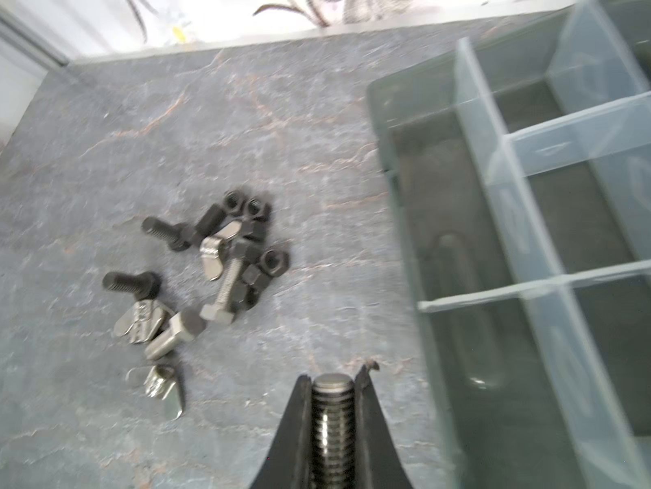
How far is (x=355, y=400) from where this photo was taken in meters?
0.078

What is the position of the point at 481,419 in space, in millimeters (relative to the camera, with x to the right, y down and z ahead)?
(91, 95, 162)

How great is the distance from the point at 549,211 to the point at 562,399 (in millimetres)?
103

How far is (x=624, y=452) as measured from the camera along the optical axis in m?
0.102

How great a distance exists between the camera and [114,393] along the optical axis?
257 millimetres

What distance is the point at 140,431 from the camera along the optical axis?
23.8 cm

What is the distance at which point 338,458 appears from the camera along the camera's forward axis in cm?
6.3

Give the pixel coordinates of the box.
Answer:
(396, 178)

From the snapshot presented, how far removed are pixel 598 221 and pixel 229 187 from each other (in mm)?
290

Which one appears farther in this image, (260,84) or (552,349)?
(260,84)

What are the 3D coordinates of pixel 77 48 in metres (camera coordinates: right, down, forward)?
(-0.442, -0.326, 0.488)

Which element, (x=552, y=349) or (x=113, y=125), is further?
(x=113, y=125)

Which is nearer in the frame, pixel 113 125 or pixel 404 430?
pixel 404 430

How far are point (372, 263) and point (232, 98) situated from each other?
0.800 ft

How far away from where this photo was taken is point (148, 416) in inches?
9.41

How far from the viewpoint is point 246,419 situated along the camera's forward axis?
0.210 m

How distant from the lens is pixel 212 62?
1.126 ft

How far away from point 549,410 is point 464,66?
194 millimetres
